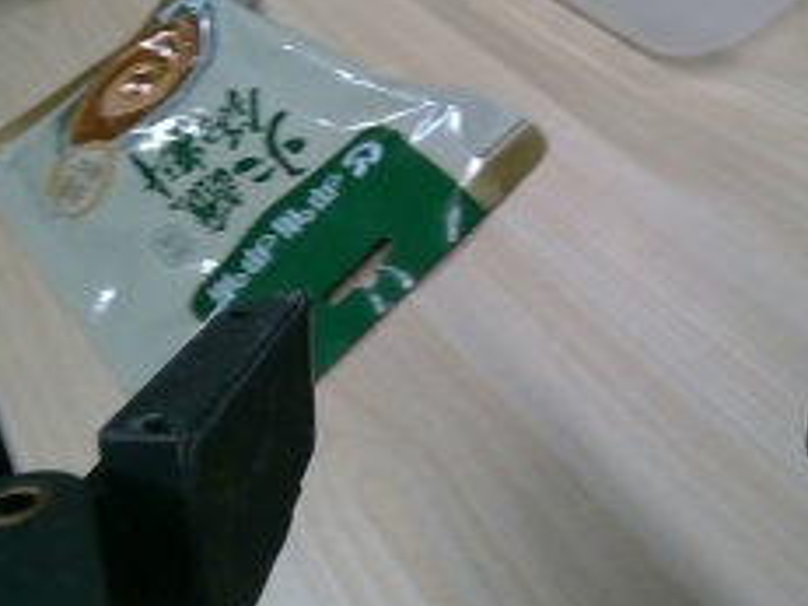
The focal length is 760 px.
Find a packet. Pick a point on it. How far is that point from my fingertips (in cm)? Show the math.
Where the fingertips would meet: pixel (549, 324), depth ≈ 11.2 cm
Packet: pixel (229, 166), depth ≈ 23.1 cm
Forward = object depth - fingertip depth = 23.1 - 11.2 = 11.9 cm
Right of the fingertips ≈ -8.8 cm
Down from the fingertips ≈ -4.1 cm
Distance = sqrt(forward^2 + right^2 + down^2) = sqrt(11.9^2 + (-8.8)^2 + (-4.1)^2) = 15.4 cm
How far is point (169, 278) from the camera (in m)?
0.214
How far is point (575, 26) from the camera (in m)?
0.244
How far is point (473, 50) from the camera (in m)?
0.249
